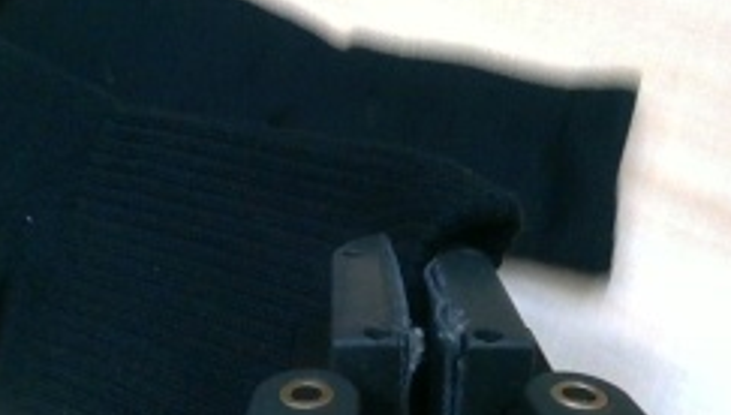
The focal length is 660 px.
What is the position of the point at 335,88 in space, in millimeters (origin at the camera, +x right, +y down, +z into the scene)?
(-10, -39, 224)

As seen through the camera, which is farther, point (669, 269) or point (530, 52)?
point (530, 52)

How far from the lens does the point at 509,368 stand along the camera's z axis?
75 millimetres

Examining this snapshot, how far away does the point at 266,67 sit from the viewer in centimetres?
22.8

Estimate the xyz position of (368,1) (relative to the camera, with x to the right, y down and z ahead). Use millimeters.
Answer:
(1, -75, 249)

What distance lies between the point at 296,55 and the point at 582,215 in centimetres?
11.1

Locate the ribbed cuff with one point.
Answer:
(154, 266)

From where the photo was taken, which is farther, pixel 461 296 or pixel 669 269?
pixel 669 269

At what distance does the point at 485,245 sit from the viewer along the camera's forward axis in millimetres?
112

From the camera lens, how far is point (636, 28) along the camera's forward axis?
0.759 feet

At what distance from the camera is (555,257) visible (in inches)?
7.22

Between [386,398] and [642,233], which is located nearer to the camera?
[386,398]

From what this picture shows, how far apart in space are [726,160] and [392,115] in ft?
0.33

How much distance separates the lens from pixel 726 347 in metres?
0.17

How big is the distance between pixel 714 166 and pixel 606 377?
0.251ft

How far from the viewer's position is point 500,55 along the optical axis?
0.23 m

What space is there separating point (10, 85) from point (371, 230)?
10.7 centimetres

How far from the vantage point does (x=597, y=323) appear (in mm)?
172
